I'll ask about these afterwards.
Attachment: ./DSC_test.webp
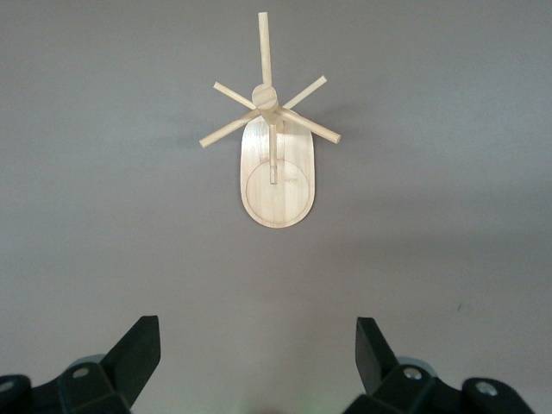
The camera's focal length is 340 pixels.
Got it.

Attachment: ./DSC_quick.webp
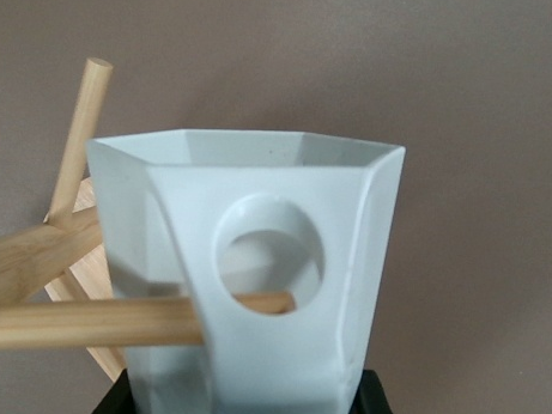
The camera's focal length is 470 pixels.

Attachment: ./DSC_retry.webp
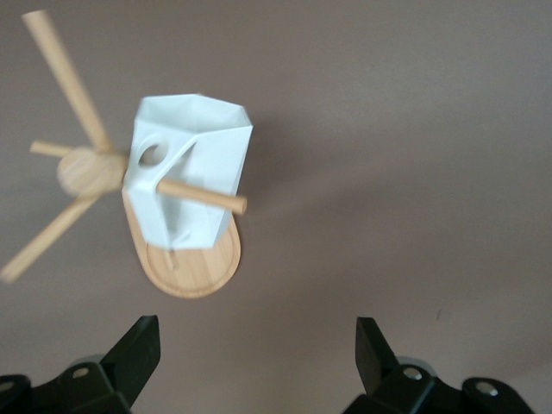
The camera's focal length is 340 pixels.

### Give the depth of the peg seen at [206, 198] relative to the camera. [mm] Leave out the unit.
194

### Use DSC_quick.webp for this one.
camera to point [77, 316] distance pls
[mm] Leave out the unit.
93

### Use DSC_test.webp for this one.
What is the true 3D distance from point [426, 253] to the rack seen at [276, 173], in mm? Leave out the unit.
367

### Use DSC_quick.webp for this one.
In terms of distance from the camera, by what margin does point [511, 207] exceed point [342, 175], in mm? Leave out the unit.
295

